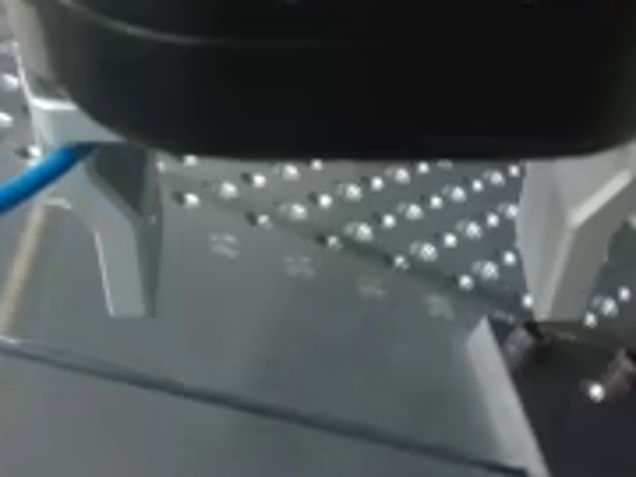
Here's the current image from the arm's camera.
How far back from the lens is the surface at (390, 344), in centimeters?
25.5 cm
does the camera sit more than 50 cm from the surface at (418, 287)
no
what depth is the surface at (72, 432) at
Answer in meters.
0.190 m
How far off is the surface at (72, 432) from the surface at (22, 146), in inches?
3.6 in
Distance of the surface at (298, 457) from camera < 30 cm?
yes
